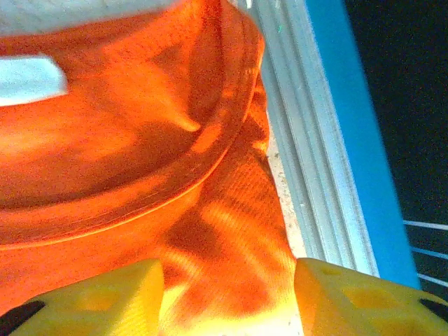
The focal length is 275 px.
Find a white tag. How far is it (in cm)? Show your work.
Pixel: (28, 78)
Edge pixels: (31, 57), (33, 101)
Size in pixels = √((33 − 31)² + (101 − 57)²) = 44 px
Real size ≈ 1.7 cm
Distance from the camera = focal length × real size / size in pixels = 275 × 1.7 / 44 = 10.6 cm
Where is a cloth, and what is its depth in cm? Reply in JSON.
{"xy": [140, 147], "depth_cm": 11.6}
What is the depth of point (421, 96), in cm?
15.1
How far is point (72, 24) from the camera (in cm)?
14.1
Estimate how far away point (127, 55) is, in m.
0.114
